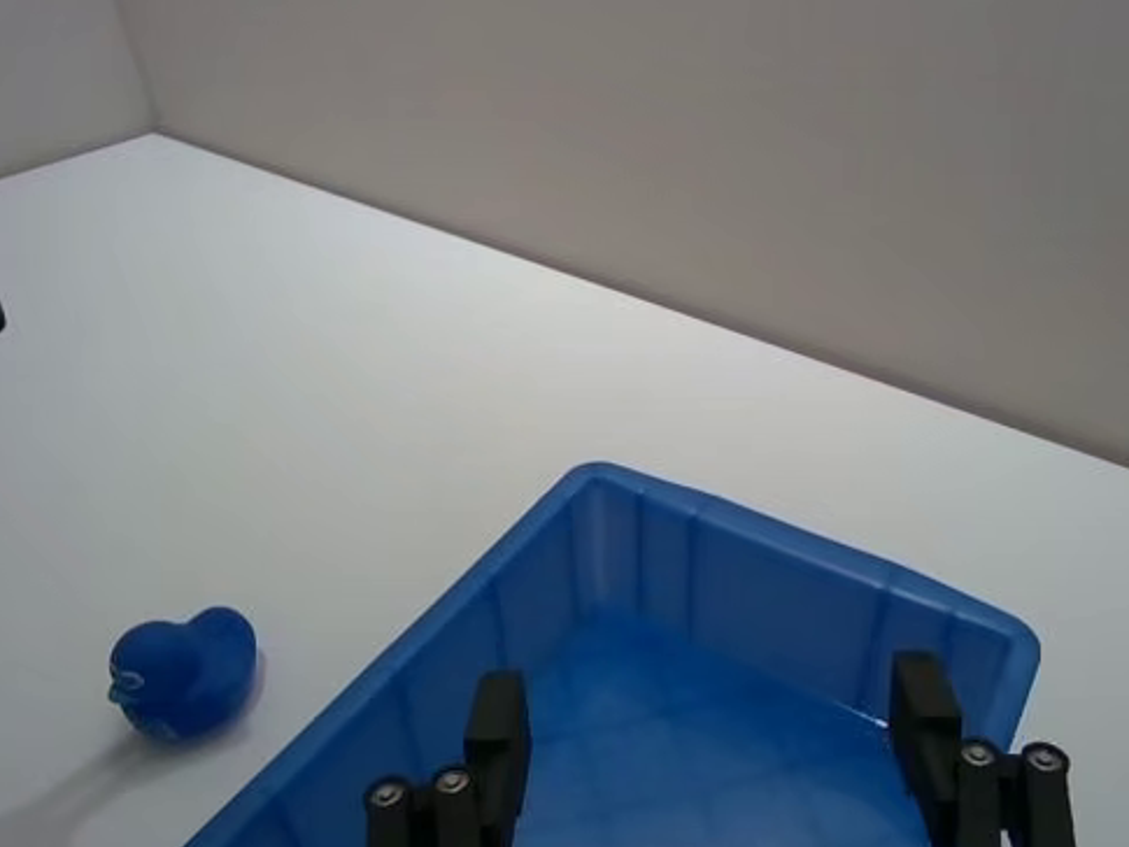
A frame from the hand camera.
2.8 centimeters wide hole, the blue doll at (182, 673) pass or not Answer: no
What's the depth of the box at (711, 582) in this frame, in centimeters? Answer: 34.6 centimeters
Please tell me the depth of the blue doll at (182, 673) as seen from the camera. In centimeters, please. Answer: 31.9 centimeters
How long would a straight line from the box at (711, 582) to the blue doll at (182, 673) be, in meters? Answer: 0.190 meters
